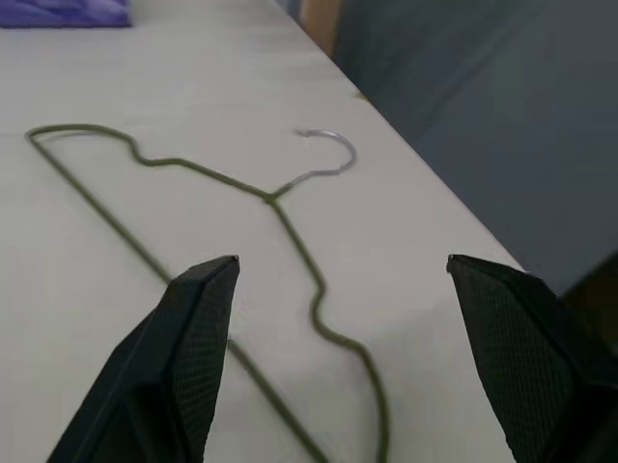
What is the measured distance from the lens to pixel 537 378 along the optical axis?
2.55 inches

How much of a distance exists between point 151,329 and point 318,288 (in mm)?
133

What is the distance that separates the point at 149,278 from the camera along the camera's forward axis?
18.5 cm

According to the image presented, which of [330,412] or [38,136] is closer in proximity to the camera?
[330,412]

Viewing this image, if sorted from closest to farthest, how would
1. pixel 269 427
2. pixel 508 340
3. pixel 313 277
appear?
pixel 508 340 → pixel 269 427 → pixel 313 277

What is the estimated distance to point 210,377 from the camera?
77 millimetres

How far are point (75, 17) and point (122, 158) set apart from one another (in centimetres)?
21.0

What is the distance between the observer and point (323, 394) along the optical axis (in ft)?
0.514

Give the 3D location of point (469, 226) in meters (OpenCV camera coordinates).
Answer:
(0.109, -0.004, 0.253)

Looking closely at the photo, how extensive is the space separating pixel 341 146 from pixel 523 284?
234 mm

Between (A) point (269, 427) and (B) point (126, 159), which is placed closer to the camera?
(A) point (269, 427)

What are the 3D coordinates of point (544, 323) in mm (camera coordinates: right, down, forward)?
(41, 16, 65)

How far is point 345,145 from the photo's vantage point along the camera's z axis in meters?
0.298

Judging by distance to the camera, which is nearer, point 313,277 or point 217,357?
point 217,357

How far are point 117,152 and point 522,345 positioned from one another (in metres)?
0.256

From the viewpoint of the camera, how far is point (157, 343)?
2.50 inches

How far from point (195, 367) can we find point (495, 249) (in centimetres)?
22.1

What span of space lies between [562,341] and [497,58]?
511 mm

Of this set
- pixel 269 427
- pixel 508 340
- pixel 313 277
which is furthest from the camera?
pixel 313 277

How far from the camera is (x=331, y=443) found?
0.473 ft

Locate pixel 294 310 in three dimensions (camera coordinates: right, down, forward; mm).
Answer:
(-5, 38, 183)

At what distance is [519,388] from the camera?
0.230ft

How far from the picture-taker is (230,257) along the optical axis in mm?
101
